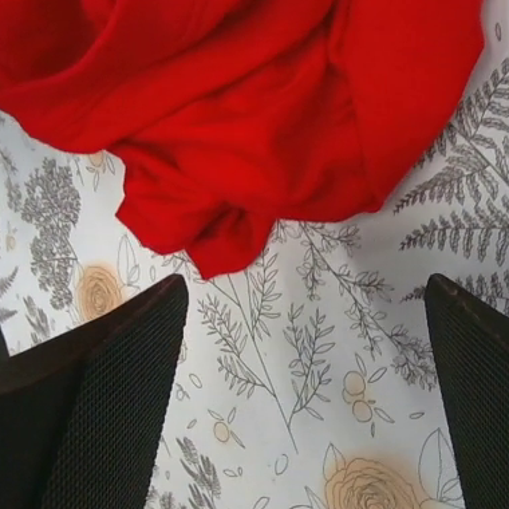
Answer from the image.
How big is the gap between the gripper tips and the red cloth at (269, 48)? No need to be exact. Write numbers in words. seven centimetres
